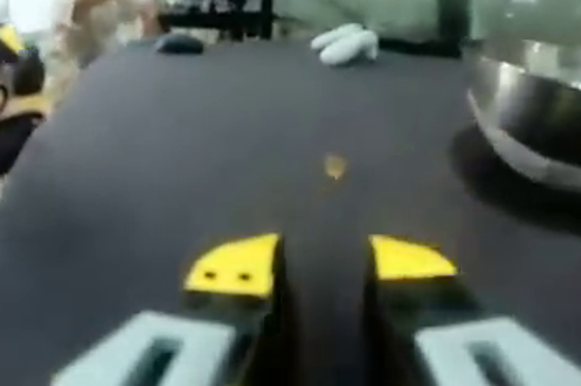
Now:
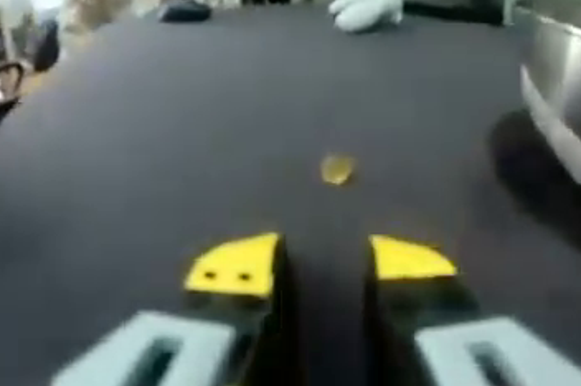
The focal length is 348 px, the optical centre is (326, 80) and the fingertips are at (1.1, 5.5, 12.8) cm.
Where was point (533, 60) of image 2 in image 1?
[475, 86]
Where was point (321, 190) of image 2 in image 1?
[314, 195]
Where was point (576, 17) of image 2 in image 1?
[516, 50]
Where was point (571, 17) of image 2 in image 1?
[511, 51]
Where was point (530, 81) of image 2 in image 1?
[474, 101]
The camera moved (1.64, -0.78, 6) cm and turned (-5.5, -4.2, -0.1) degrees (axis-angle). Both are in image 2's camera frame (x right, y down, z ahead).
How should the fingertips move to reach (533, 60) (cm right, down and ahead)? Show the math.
Same point in image 1: (475, 86)
Lens distortion: too large to triangulate
Depth ≈ 13.4 cm
Right of the camera ≈ 9.2 cm
Down from the camera ≈ -0.9 cm
Offset = (right, down, depth) - fingertips = (9.2, -0.9, 13.4) - (1.1, 5.5, 12.8) = (8.1, -6.4, 0.6) cm
Is that point where the fingertips would close? no
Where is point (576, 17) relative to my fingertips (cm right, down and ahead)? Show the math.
Same point in image 1: (516, 50)
Lens distortion: too large to triangulate
Depth ≈ 19.4 cm
Right of the camera ≈ 17.5 cm
Down from the camera ≈ -4.4 cm
Offset = (right, down, depth) - fingertips = (17.5, -4.4, 19.4) - (1.1, 5.5, 12.8) = (16.4, -9.9, 6.6) cm
Is that point where the fingertips would close? no
